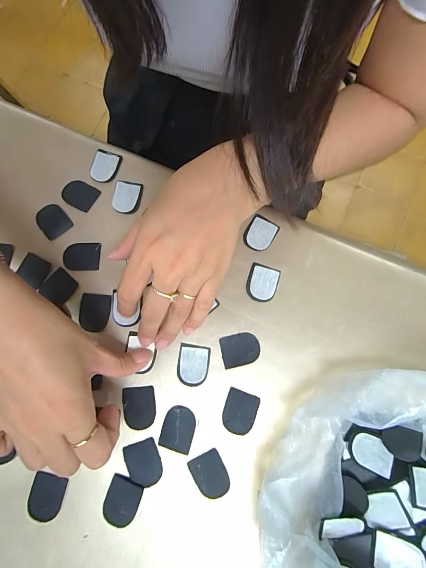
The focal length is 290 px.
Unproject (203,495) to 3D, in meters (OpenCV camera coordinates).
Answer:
(-0.007, 0.171, 0.237)

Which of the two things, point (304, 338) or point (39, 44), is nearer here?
point (304, 338)

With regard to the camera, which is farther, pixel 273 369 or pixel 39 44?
pixel 39 44

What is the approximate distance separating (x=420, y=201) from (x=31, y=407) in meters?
1.28

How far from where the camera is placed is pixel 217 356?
0.855 ft

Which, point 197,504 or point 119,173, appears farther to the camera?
point 119,173

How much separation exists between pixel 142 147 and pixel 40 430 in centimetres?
34.6

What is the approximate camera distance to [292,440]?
8.81 inches

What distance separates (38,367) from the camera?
7.06 inches

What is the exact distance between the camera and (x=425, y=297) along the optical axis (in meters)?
0.27

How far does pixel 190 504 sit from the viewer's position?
23.6 centimetres

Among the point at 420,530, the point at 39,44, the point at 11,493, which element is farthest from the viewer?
the point at 39,44

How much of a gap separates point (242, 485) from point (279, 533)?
1.87 inches

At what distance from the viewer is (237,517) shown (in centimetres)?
22.8

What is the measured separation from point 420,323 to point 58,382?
0.981ft

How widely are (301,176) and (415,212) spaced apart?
1.07 meters

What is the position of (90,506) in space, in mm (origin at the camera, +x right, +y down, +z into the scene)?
(-98, 178, 235)

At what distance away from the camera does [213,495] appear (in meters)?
0.24

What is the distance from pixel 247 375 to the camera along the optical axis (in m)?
0.26

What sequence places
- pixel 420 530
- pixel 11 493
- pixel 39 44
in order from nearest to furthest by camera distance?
pixel 420 530
pixel 11 493
pixel 39 44

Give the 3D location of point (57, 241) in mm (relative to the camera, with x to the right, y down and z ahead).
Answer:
(-148, -41, 281)

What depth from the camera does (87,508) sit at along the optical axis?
9.24 inches

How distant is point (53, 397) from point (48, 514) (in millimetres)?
131
